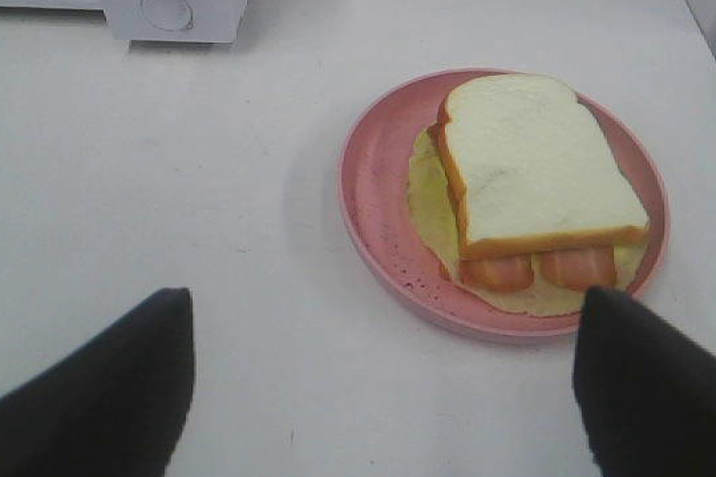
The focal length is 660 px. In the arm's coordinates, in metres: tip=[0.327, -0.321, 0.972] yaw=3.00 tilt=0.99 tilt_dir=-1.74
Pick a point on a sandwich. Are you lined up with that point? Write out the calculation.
Sandwich: pixel (525, 207)
Going straight down, the gripper lands: below the picture
Error right in the picture ≈ 0.093 m
Error up in the picture ≈ 0.155 m
Picture right, in the arm's axes = (cos(yaw), sin(yaw)) = (cos(3.00), sin(3.00)) = (-0.990, 0.141)
Picture up, in the arm's axes = (-sin(yaw), cos(yaw)) = (-0.141, -0.990)
Move = error right × picture right + error up × picture up = 0.093 × (-0.990, 0.141) + 0.155 × (-0.141, -0.990) = (-0.114, -0.140) m
Target = tip + move = (0.327, -0.321) + (-0.114, -0.140) = (0.213, -0.461) m
Length of the move = √((-0.114)² + (-0.140)²) = 0.181 m
Lined up (within 0.02 m)? 0.181 ≥ 0.02, so no
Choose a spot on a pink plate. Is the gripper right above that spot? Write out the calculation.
Pink plate: pixel (377, 149)
Going straight down, the gripper lands: below the picture
Error right in the picture ≈ 0.011 m
Error up in the picture ≈ 0.228 m
Picture right, in the arm's axes = (cos(yaw), sin(yaw)) = (cos(3.00), sin(3.00)) = (-0.990, 0.141)
Picture up, in the arm's axes = (-sin(yaw), cos(yaw)) = (-0.141, -0.990)
Move = error right × picture right + error up × picture up = 0.011 × (-0.990, 0.141) + 0.228 × (-0.141, -0.990) = (-0.043, -0.224) m
Target = tip + move = (0.327, -0.321) + (-0.043, -0.224) = (0.284, -0.545) m
Length of the move = √((-0.043)² + (-0.224)²) = 0.228 m
Lined up (within 0.02 m)? 0.228 ≥ 0.02, so no
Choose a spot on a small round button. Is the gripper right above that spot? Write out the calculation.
Small round button: pixel (165, 9)
Going straight down, the gripper lands: below the picture
Error right in the picture ≈ -0.145 m
Error up in the picture ≈ 0.333 m
Picture right, in the arm's axes = (cos(yaw), sin(yaw)) = (cos(3.00), sin(3.00)) = (-0.990, 0.141)
Picture up, in the arm's axes = (-sin(yaw), cos(yaw)) = (-0.141, -0.990)
Move = error right × picture right + error up × picture up = -0.145 × (-0.990, 0.141) + 0.333 × (-0.141, -0.990) = (0.097, -0.350) m
Target = tip + move = (0.327, -0.321) + (0.097, -0.350) = (0.424, -0.671) m
Length of the move = √(0.097² + (-0.350)²) = 0.363 m
Lined up (within 0.02 m)? 0.363 ≥ 0.02, so no
